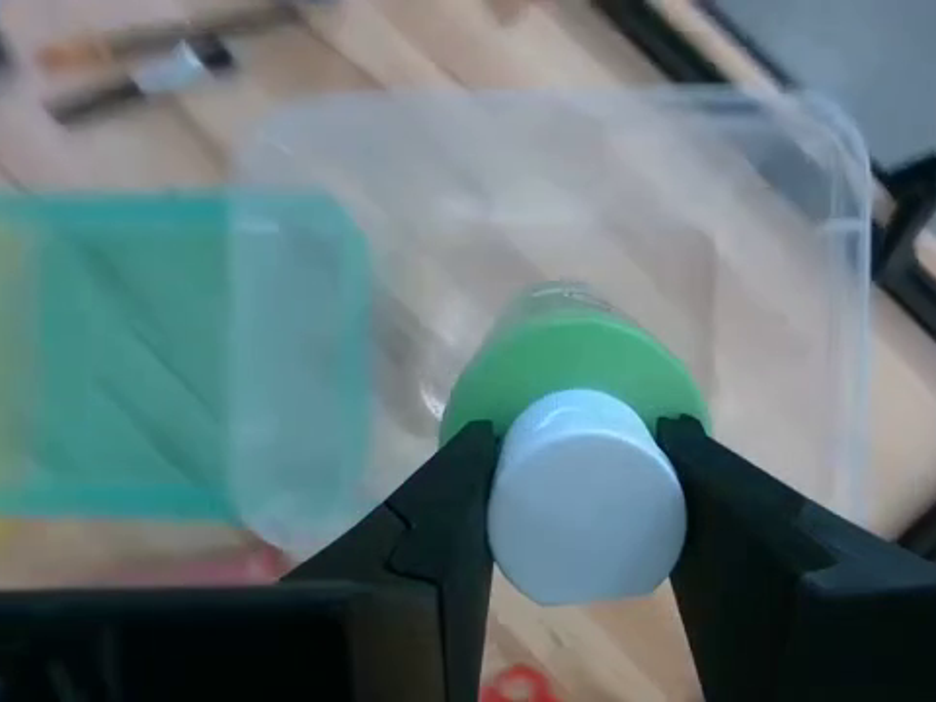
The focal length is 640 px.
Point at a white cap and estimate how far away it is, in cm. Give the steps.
Pixel: (587, 498)
Endpoints: (492, 497), (683, 497)
Size in pixels = 683 - 492 = 191 px
Physical size ≈ 2.6 cm
Depth = focal length * physical size / size in pixels = 640 * 2.6 / 191 = 8.7 cm
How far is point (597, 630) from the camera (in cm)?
40.3
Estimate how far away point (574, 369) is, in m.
0.108
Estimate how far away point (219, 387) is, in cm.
42.0
